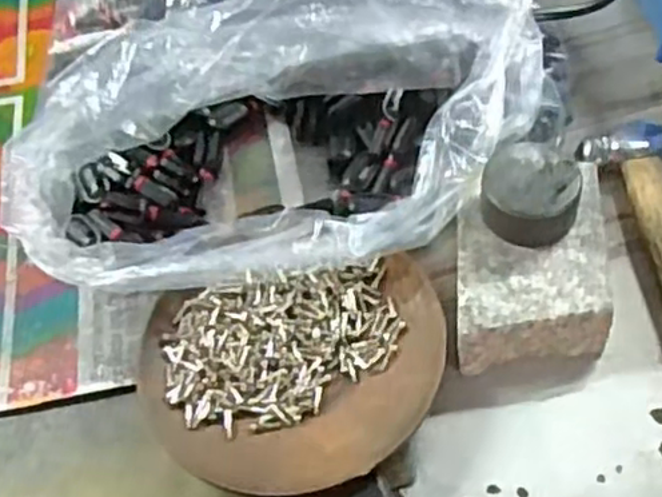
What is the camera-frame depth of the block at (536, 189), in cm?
32.7
